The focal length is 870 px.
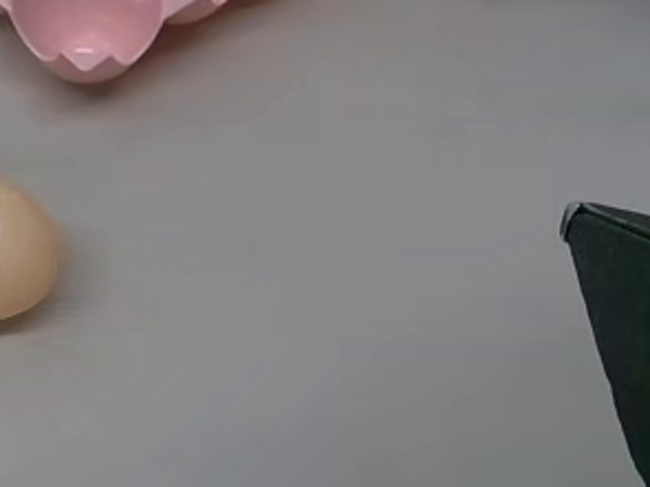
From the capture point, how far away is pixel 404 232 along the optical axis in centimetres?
28.3

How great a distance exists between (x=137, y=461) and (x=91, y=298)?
4.9 cm

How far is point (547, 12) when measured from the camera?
15.11 inches

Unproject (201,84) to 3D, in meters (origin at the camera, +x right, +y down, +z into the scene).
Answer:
(-0.044, -0.056, 0.303)

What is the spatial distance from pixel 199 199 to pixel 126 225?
1.02 inches

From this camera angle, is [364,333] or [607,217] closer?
[607,217]

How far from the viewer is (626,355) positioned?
97 mm

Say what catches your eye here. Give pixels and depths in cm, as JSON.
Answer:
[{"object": "carton", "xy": [135, 12], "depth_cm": 29.1}]

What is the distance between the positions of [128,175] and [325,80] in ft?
0.30

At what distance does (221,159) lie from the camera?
28.2 cm

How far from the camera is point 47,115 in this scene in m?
0.28

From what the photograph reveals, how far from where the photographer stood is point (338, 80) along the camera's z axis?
0.32 metres

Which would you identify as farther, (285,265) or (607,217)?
(285,265)

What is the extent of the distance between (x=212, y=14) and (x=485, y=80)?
0.357 ft

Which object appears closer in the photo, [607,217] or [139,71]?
[607,217]

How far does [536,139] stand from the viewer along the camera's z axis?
1.077 feet

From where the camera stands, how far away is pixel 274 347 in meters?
0.24

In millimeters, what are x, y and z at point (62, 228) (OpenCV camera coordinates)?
(-77, -4, 249)
